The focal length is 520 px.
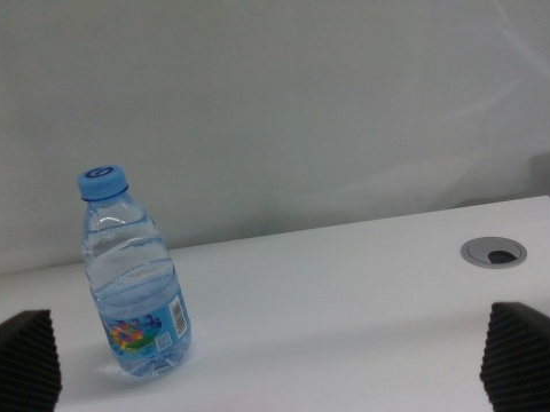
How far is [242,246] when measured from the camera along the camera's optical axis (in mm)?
578

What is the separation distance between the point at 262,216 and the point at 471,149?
0.832 feet

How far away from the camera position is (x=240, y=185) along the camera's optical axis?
58.8 centimetres

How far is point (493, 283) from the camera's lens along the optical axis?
0.458 metres

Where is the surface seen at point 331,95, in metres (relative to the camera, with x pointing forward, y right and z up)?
(0.556, 0.060, 0.118)

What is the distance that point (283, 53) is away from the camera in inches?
20.82

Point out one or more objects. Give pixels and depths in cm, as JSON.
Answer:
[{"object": "round grey grommet", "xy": [493, 252], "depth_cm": 50.1}]

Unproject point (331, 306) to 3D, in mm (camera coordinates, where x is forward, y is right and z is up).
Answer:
(455, 49, -88)

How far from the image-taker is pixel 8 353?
9.6 centimetres

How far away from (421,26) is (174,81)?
0.847 feet

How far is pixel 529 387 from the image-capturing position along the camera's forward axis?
0.104 meters

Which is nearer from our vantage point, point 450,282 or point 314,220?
point 450,282

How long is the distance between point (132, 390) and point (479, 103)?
468 mm

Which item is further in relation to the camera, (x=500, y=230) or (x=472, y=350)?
(x=500, y=230)

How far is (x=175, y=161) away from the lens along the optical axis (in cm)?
56.6

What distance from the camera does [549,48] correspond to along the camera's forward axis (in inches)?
22.82

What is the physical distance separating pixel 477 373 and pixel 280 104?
320 millimetres
